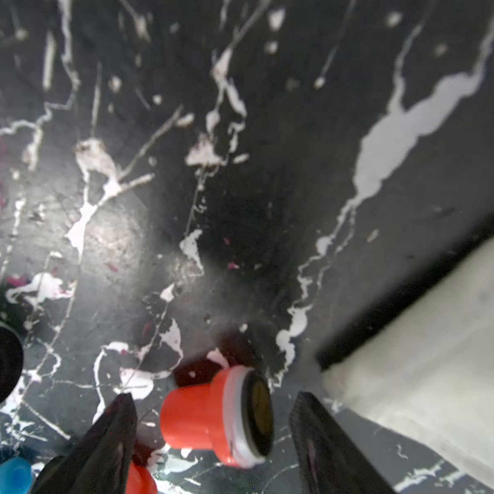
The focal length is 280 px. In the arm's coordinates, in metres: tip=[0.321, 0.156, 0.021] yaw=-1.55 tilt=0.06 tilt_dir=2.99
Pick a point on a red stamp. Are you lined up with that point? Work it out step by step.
Red stamp: at (209, 421)
Going straight down, the gripper lands at: (218, 407)
Gap right in the picture ≈ -0.003 m
Gap up in the picture ≈ 0.013 m, ignoring height (the point only appears below the landing spot because of the viewpoint)
Picture right, in the arm's axes = (cos(yaw), sin(yaw)) = (cos(-1.55), sin(-1.55)) = (0.021, -1.000)
Picture up, in the arm's axes = (-sin(yaw), cos(yaw)) = (1.000, 0.021)
Move = gap right × picture right + gap up × picture up = -0.003 × (0.021, -1.000) + 0.013 × (1.000, 0.021) = (0.013, 0.003) m
Target = tip + move = (0.321, 0.156) + (0.013, 0.003) = (0.334, 0.159) m
Length of the move = √(0.013² + 0.003²) = 0.013 m
Lined up (within 0.02 m)? 0.013 < 0.02, so yes
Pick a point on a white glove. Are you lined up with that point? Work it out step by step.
White glove: at (474, 341)
Going straight down, the gripper lands at: (218, 407)
Gap right in the picture ≈ 0.076 m
Gap up in the picture ≈ 0.028 m
Picture right, in the arm's axes = (cos(yaw), sin(yaw)) = (cos(-1.55), sin(-1.55)) = (0.021, -1.000)
Picture up, in the arm's axes = (-sin(yaw), cos(yaw)) = (1.000, 0.021)
Move = gap right × picture right + gap up × picture up = 0.076 × (0.021, -1.000) + 0.028 × (1.000, 0.021) = (0.030, -0.075) m
Target = tip + move = (0.321, 0.156) + (0.030, -0.075) = (0.351, 0.081) m
Length of the move = √(0.030² + (-0.075)²) = 0.081 m
Lined up (within 0.02 m)? 0.081 ≥ 0.02, so no
